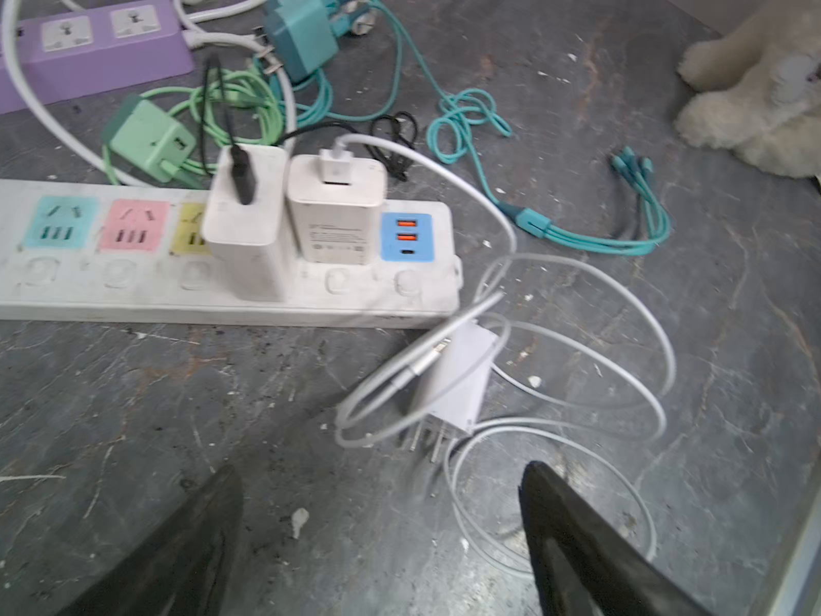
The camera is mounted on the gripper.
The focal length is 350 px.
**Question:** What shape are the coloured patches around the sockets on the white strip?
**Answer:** Roughly square

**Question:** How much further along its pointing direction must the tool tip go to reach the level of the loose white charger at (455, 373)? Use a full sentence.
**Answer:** The forward offset of the loose white charger at (455, 373) from the gripper's fingertips along the tool axis is 75 mm.

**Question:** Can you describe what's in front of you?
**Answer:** I'm looking down at a grey floor with a long white power strip that has chargers plugged into it, and a tangle of white, green, teal and black cables around it. Part of a purple power strip is behind it, and something pale and fluffy is in the far right corner. Two dark gripper fingers are at the near edge of my view.

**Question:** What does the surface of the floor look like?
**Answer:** It's dark grey with a marbled look, with thin veins and scattered pale specks.

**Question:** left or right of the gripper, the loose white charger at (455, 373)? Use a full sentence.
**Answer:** To bring the tool in line with the loose white charger at (455, 373), nudge it right.

